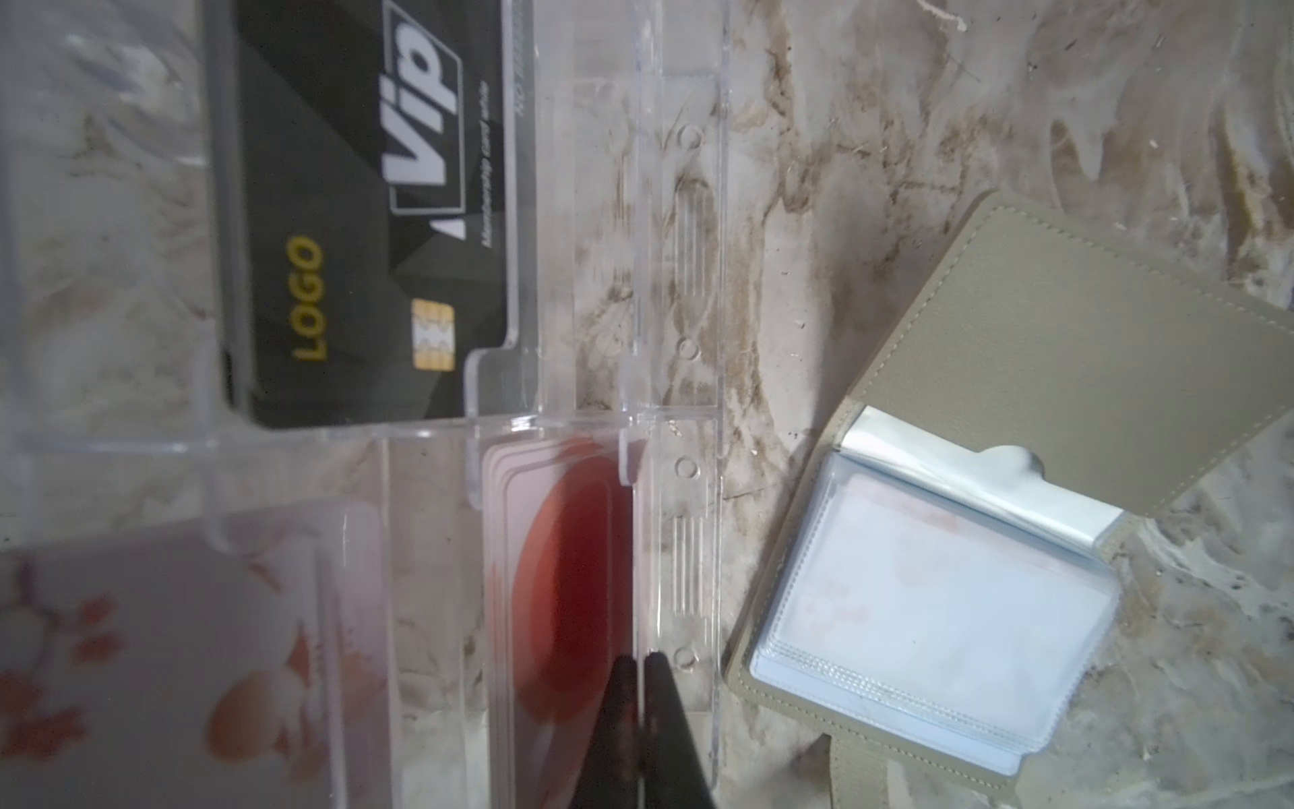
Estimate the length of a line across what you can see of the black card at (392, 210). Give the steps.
True size: about 4.3 cm
Edges: (220, 214), (504, 209)
Apparent size = sqrt((504 - 220)^2 + (214 - 209)^2) = 284 px
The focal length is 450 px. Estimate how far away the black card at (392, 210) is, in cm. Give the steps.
Depth = focal length * true size / apparent size = 450 * 4.3 / 284 = 6.8 cm
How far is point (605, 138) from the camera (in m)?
0.141
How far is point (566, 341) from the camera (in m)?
0.145
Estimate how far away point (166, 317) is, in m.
0.147
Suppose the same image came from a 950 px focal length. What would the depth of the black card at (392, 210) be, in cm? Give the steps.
Depth = focal length * true size / apparent size = 950 * 4.3 / 284 = 14.4 cm
